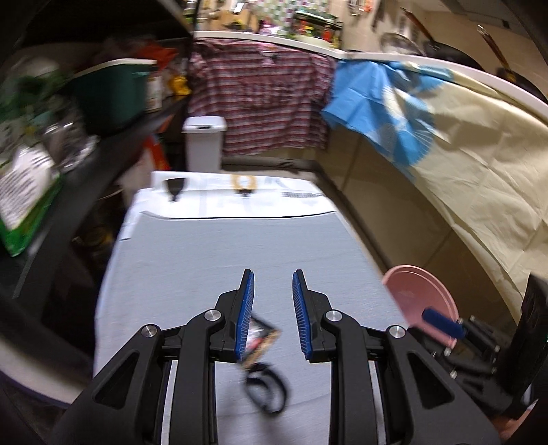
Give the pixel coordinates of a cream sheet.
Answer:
(480,164)

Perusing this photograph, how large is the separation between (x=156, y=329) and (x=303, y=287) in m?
0.07

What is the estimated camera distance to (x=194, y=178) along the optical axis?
0.46 metres

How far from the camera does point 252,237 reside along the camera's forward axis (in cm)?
39.3

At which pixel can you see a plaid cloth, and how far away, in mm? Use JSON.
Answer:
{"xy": [260, 103], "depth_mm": 1015}

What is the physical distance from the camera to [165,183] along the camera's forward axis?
44.3cm

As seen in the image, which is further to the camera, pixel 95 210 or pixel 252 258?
pixel 95 210

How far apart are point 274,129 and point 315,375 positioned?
117.4cm

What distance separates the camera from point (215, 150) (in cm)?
95.2

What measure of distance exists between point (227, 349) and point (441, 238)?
677 millimetres

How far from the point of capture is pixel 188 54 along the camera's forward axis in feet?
2.40

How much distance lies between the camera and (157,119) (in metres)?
0.49

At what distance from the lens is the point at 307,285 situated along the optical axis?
327mm

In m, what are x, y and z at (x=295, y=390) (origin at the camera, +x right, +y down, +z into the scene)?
(0.025, 0.203, 0.195)

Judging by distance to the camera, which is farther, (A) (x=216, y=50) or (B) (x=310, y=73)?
(B) (x=310, y=73)

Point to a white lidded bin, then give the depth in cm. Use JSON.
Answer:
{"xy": [204, 144], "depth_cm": 89.8}

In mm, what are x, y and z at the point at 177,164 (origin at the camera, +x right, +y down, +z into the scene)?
(-511, -310, 1004)

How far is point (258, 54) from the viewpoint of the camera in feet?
2.72

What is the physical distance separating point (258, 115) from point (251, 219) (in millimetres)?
862

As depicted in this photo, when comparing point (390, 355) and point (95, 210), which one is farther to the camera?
point (95, 210)

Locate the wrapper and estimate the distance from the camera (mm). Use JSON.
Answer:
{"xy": [259, 337], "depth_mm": 245}
